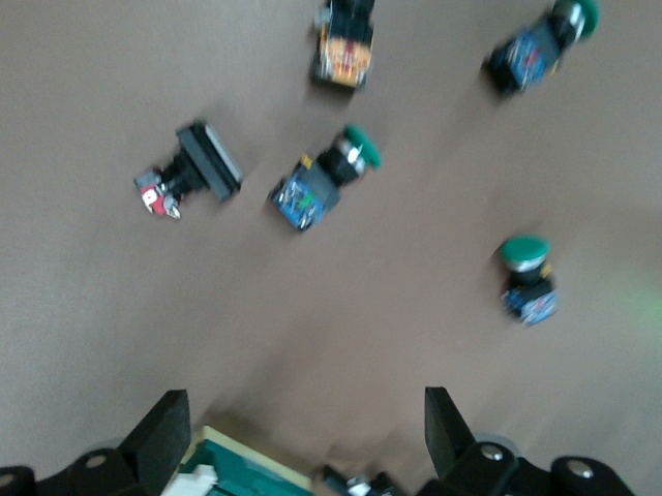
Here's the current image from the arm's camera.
the surface at column 109, row 409 camera depth: 30 cm
real distance the surface at column 125, row 212 to the green-capped push buttons at column 326, row 186: 14 cm
